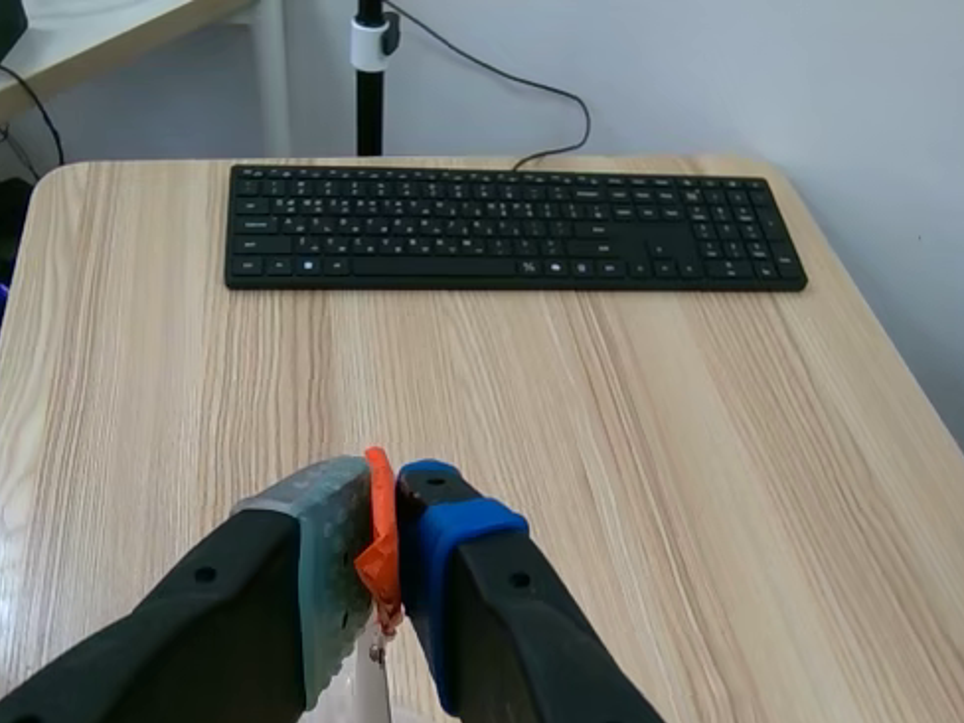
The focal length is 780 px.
(1) how long is the thing, the black keyboard at pixel [311, 228]
Roughly is fine.
Solution: 41 cm
(2) depth from camera for the black keyboard at pixel [311, 228]
Roughly is fine.
Solution: 53 cm
